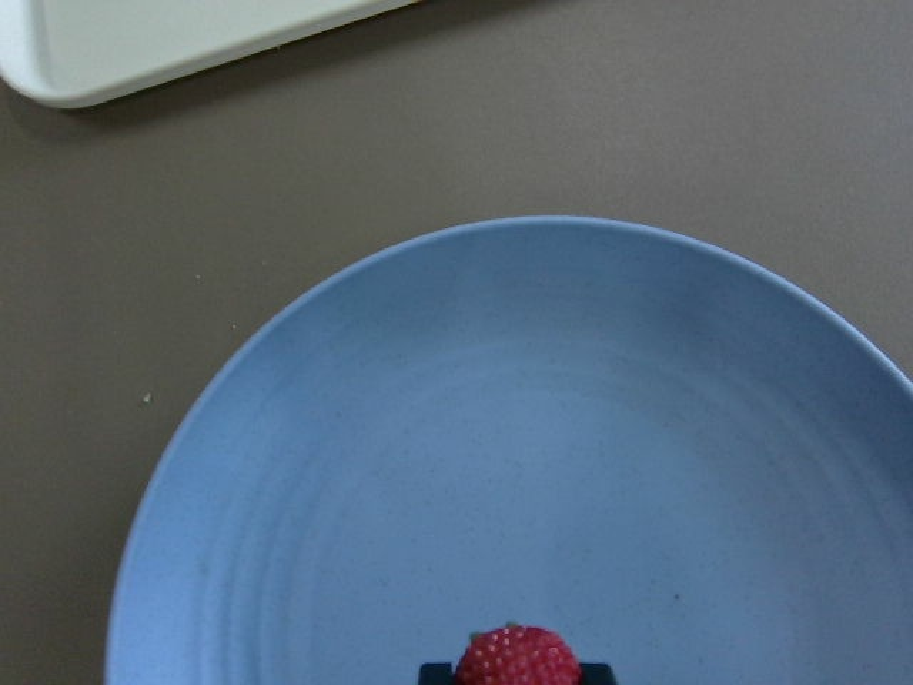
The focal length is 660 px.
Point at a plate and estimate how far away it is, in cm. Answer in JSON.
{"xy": [591, 428], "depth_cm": 19.7}
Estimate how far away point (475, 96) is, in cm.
23.3
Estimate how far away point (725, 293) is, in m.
0.184
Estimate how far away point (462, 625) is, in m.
0.187
